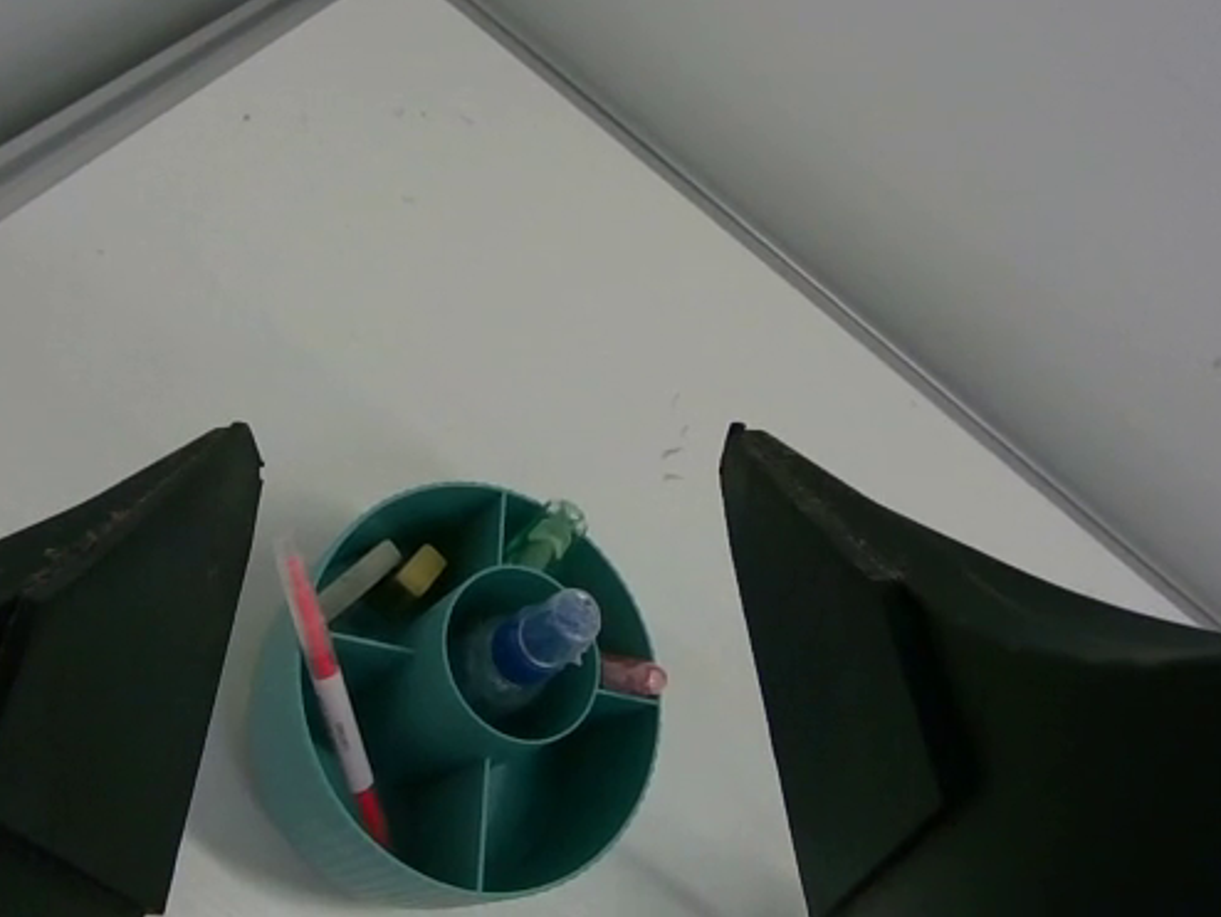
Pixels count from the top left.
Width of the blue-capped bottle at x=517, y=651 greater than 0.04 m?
no
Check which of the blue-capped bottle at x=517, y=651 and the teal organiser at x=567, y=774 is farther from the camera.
the teal organiser
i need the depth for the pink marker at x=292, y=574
approx. 0.318 m
